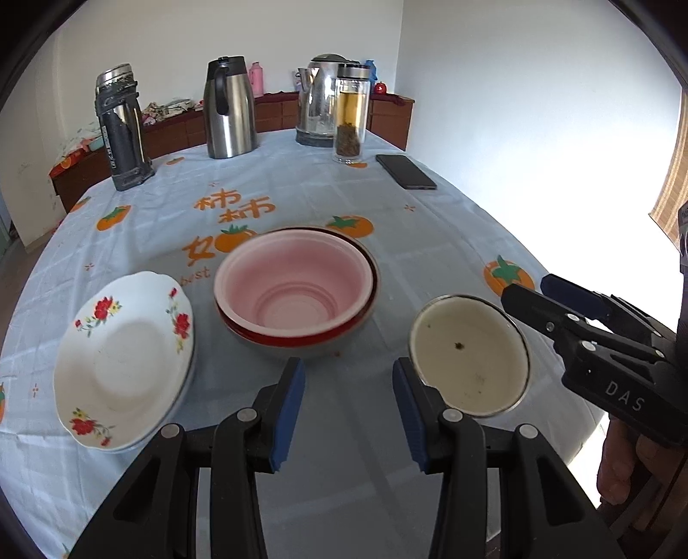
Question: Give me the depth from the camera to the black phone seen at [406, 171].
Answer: Approximately 18.7 inches

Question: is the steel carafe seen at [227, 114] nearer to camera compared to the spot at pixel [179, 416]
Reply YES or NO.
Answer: NO

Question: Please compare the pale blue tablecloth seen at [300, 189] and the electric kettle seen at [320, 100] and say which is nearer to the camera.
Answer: The pale blue tablecloth

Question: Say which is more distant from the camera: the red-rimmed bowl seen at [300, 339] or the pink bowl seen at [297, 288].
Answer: The pink bowl

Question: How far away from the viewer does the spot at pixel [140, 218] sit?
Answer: Approximately 13.6 inches

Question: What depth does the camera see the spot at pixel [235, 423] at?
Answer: Approximately 2.8 inches

